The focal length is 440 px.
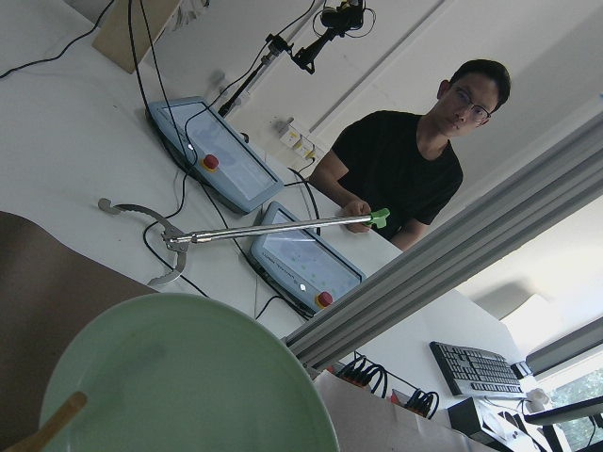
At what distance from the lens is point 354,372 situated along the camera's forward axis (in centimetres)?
79.8

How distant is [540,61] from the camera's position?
231.3 centimetres

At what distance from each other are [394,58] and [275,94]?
682 millimetres

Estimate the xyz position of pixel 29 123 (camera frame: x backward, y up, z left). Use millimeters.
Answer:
(-673, 161, 420)

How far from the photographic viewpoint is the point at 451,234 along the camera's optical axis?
0.43m

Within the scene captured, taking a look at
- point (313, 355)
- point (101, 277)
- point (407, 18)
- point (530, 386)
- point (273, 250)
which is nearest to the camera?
point (101, 277)

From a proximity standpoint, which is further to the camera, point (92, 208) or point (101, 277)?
point (92, 208)

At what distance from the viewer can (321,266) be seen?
3.266 feet

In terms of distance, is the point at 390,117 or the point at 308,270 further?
the point at 390,117

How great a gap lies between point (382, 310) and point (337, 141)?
117.6 cm

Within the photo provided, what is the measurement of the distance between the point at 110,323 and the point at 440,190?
1.49 meters

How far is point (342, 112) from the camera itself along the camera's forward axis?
8.493 ft

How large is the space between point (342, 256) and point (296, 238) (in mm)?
148

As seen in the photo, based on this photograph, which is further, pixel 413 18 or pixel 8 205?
pixel 413 18

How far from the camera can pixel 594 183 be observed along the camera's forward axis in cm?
38.8

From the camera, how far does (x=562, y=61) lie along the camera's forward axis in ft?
7.53

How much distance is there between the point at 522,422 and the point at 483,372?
0.518 ft

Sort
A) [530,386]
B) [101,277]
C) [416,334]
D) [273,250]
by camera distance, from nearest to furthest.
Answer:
[101,277]
[273,250]
[416,334]
[530,386]

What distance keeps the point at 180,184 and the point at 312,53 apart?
53.0 centimetres

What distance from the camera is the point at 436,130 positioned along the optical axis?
1.50 metres

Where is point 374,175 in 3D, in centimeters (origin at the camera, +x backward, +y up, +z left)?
(-158.0, 18.8, -26.4)

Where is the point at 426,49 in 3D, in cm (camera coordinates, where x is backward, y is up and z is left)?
(-236.8, 96.7, -67.6)

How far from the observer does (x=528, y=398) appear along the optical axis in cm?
137.9
